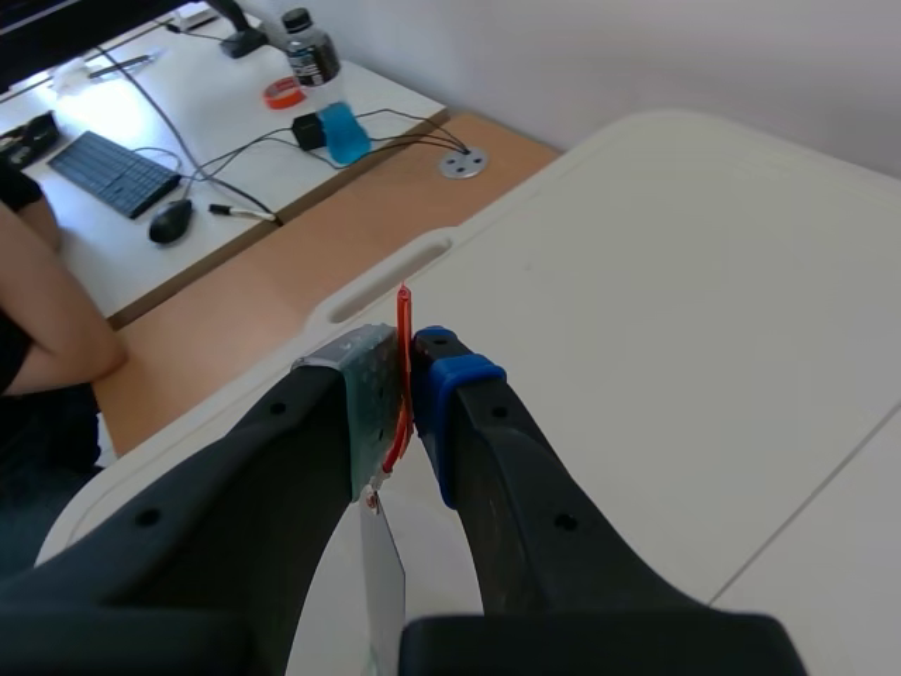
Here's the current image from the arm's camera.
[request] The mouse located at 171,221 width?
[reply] approximately 57mm
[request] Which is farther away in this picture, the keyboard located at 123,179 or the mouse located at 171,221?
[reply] the keyboard
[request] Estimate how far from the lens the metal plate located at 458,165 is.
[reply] approximately 842mm
